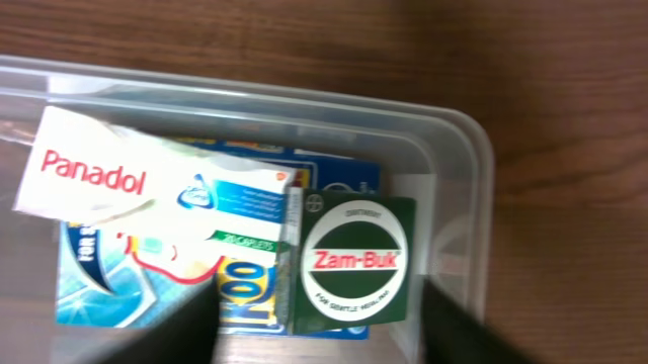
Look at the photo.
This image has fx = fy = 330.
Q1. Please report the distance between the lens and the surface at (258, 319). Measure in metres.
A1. 0.188 metres

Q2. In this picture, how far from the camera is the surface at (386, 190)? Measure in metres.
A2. 0.222 metres

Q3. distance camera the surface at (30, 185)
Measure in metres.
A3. 0.155 metres

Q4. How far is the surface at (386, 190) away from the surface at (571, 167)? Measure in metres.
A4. 0.137 metres

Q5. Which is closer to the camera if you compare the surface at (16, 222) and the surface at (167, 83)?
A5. The surface at (167, 83)

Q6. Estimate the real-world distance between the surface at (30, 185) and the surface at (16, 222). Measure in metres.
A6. 0.077 metres

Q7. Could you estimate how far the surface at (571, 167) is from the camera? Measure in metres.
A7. 0.233 metres

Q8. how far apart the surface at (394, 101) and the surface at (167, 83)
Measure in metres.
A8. 0.148 metres

